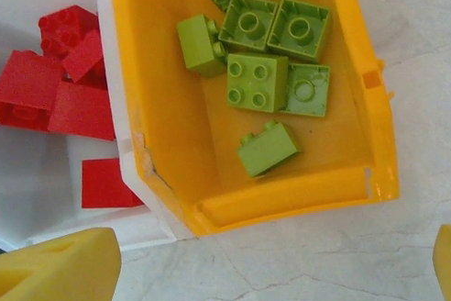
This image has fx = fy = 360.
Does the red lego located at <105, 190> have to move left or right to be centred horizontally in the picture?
right
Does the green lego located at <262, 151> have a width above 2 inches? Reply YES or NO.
NO
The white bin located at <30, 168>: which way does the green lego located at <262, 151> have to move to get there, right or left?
left
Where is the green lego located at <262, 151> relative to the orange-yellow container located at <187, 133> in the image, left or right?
right
